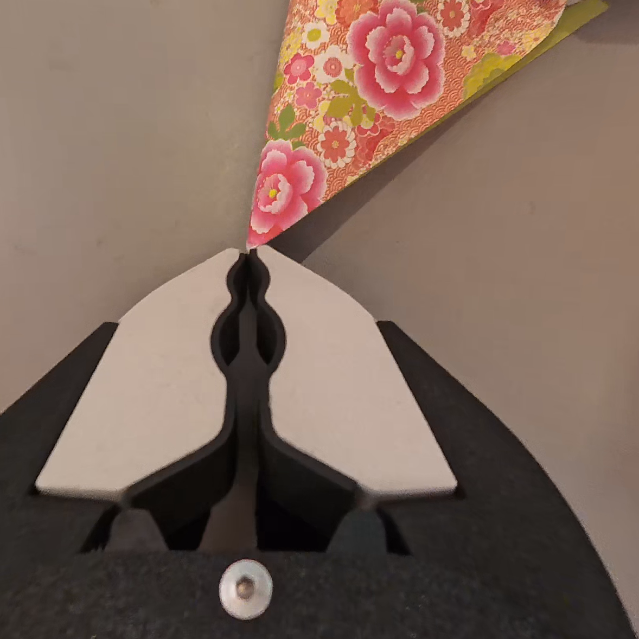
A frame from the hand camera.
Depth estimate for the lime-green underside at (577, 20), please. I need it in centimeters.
around 14.8 cm
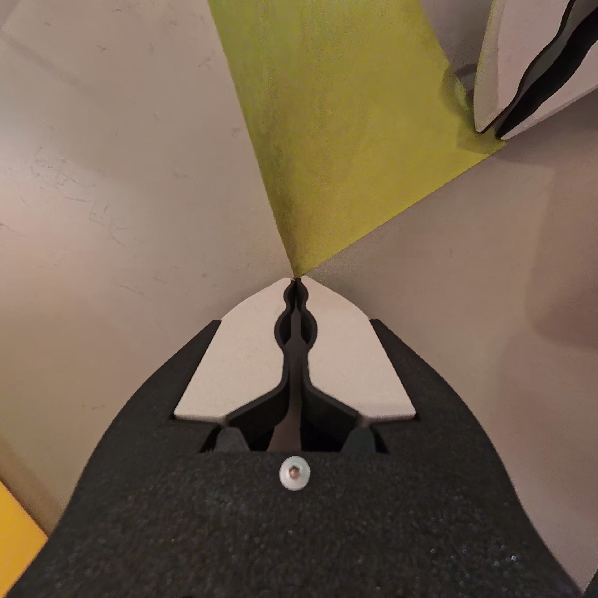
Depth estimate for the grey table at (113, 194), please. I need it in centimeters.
around 16.7 cm
